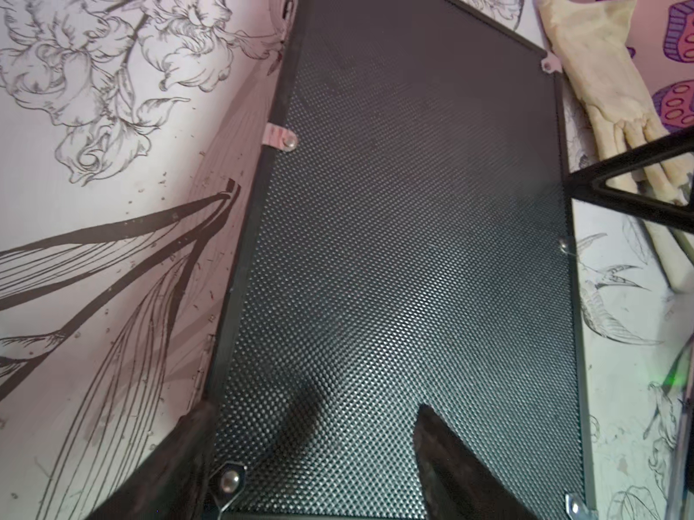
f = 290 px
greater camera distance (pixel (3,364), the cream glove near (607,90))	The cream glove near (607,90).
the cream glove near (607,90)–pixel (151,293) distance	483 millimetres.
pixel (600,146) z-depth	345 millimetres.
